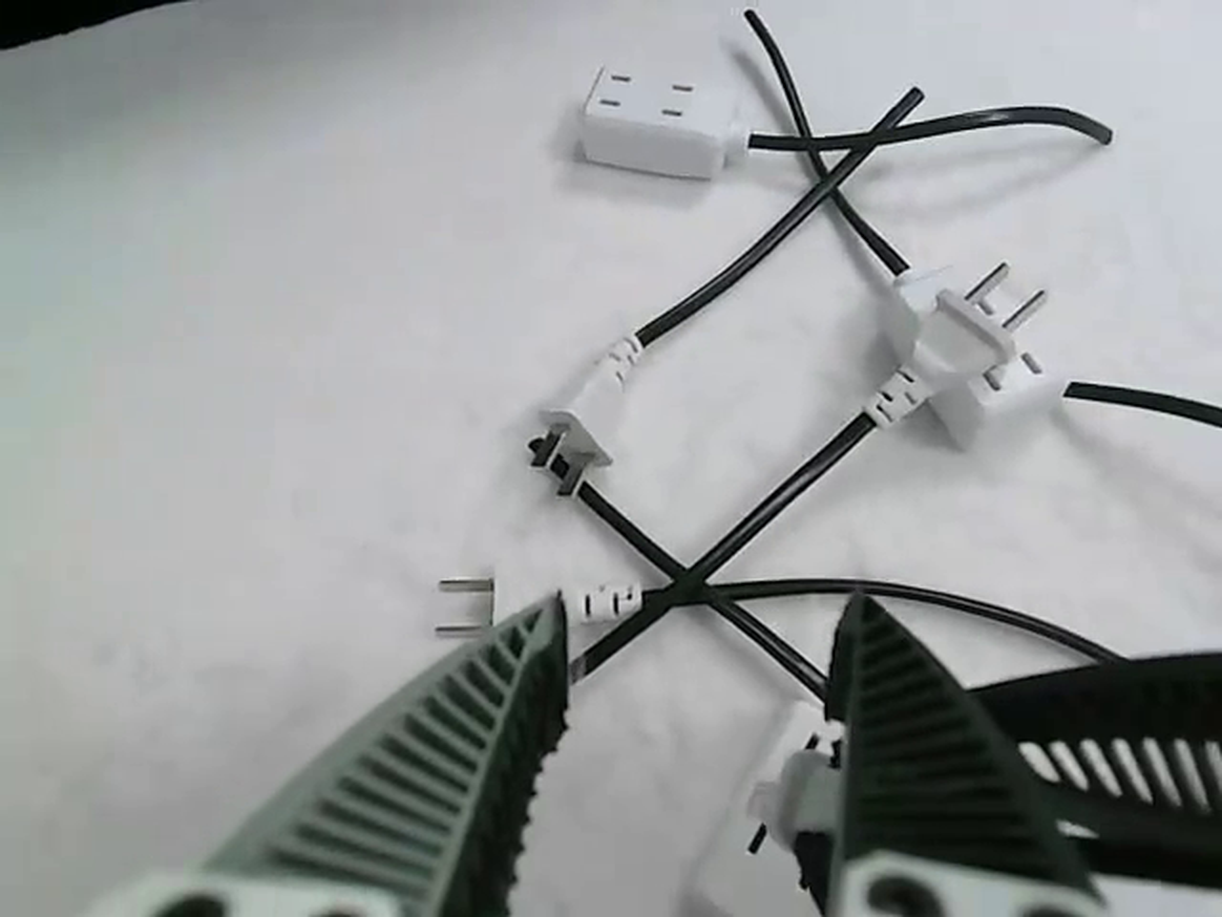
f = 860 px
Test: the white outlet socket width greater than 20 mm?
yes
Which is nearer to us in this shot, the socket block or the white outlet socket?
the socket block
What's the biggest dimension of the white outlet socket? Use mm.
58 mm
